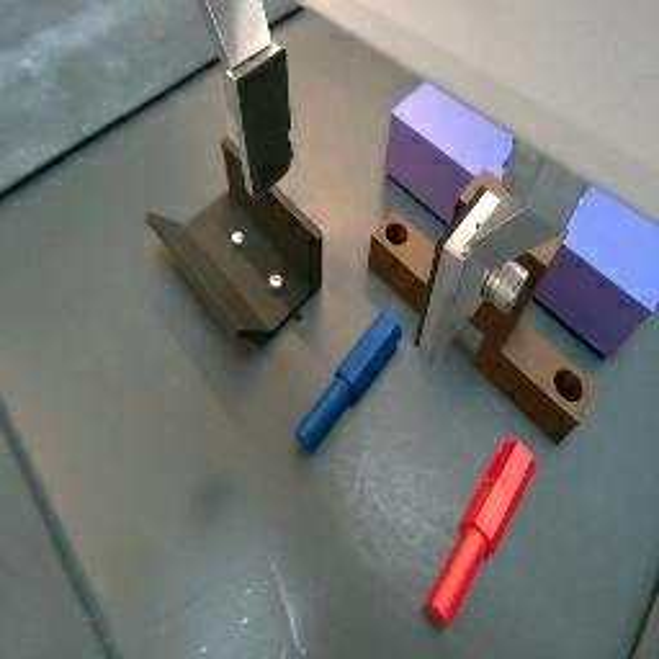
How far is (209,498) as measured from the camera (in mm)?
268

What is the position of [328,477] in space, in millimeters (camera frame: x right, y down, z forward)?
(4, 76, 275)

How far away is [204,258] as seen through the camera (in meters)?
0.332

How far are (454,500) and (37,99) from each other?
46.3 cm

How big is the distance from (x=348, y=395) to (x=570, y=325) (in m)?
0.188

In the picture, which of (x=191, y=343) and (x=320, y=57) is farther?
(x=320, y=57)

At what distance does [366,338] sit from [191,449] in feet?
0.455

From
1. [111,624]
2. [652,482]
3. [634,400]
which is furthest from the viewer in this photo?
[634,400]

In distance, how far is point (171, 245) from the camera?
309mm

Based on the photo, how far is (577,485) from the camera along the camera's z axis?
27.5 cm

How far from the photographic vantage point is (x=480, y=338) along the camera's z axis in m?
0.323

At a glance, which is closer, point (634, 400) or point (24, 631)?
point (24, 631)

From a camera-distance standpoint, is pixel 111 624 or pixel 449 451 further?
pixel 449 451

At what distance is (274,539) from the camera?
10.18 inches

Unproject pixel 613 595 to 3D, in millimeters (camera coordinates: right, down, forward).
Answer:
(181, 124, 247)

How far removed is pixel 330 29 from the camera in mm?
507

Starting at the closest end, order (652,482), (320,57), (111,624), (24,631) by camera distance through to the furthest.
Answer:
(24,631) → (111,624) → (652,482) → (320,57)

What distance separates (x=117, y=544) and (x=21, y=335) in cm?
15.9

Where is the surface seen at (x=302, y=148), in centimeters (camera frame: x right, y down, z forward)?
(-2.0, -14.0, 41.4)

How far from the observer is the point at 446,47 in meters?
0.069

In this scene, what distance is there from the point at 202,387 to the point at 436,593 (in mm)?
190

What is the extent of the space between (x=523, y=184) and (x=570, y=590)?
0.796 feet

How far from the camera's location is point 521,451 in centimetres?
26.3
